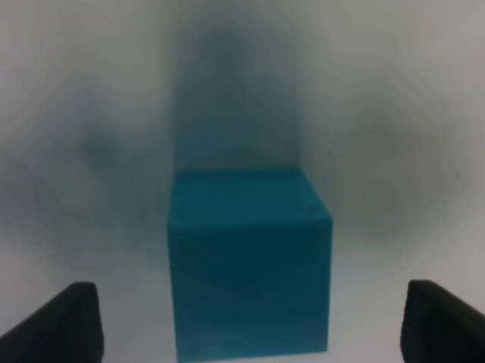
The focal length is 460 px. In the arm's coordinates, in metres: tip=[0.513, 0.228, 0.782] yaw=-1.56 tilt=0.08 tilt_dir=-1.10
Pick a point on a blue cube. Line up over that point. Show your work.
Blue cube: at (250, 265)
Going straight down, the gripper lands at: (259, 296)
Gap right in the image ≈ -0.003 m
Gap up in the image ≈ 0.014 m
Image right, in the arm's axes = (cos(yaw), sin(yaw)) = (cos(-1.56), sin(-1.56)) = (0.011, -1.000)
Image up, in the arm's axes = (-sin(yaw), cos(yaw)) = (1.000, 0.011)
Move = gap right × image right + gap up × image up = -0.003 × (0.011, -1.000) + 0.014 × (1.000, 0.011) = (0.014, 0.003) m
Goal = tip + move = (0.513, 0.228) + (0.014, 0.003) = (0.527, 0.231) m
Length of the move = √(0.014² + 0.003²) = 0.014 m
Already lined up (within 0.02 m)? 0.014 < 0.02, so yes
